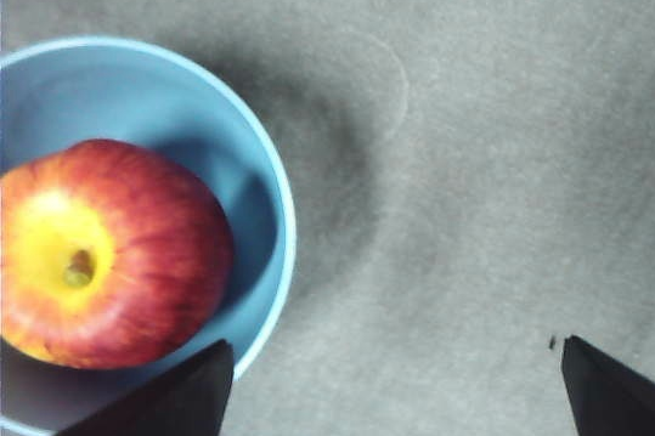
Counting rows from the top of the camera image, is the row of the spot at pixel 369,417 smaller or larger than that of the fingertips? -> The row number is larger for the spot at pixel 369,417.
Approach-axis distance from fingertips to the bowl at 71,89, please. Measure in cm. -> Roughly 8.7 centimeters ahead of the tips.
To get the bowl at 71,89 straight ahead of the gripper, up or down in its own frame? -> It's up in the gripper's frame.
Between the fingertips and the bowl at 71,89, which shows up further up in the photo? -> The bowl at 71,89 is further up in the photo.
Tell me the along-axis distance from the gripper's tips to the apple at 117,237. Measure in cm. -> It's 3.6 centimeters.
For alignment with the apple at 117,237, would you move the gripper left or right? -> Left, judging by the image.
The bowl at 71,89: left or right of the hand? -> Left, as far as I can tell.
